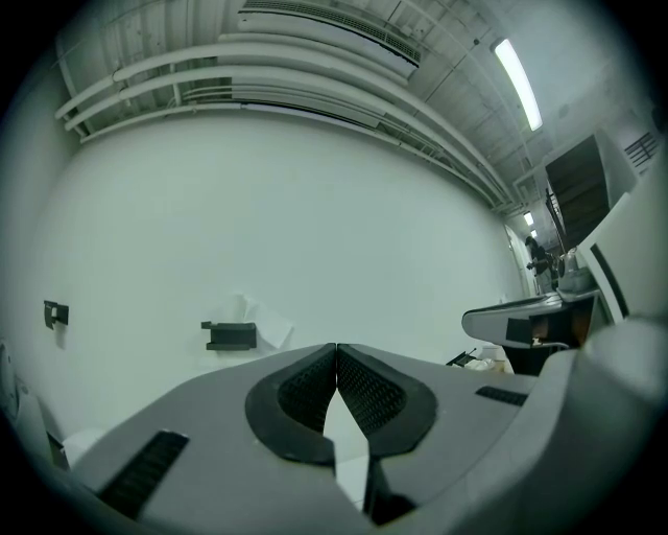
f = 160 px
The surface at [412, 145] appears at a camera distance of 54 in.
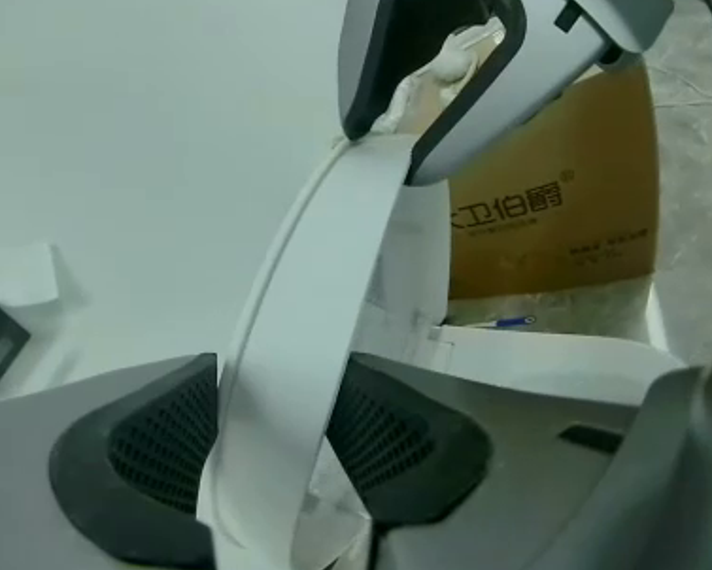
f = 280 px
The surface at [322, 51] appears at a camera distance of 35 in.
